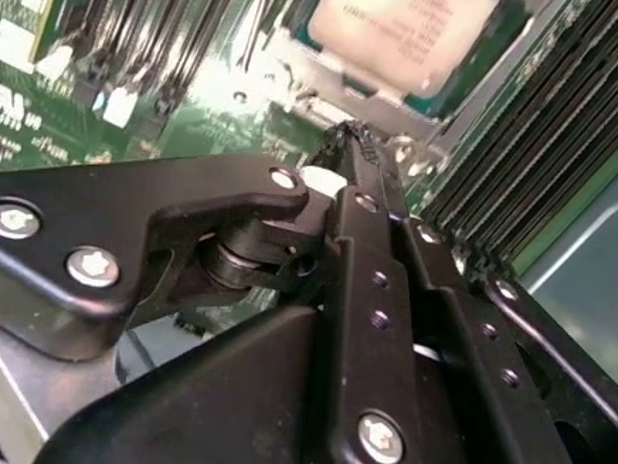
Operator: For the log: distance between the cpu located at 413,4 and the spot at 406,131, in centimeters?
Robot: 3.8 cm.
Operator: For the log: distance between the spot at 498,239 and the spot at 53,380, in centimeters?
Robot: 16.0 cm.
Operator: For the log: distance between the spot at 243,349 and the spot at 236,395, in centimeters?
Robot: 0.8 cm.
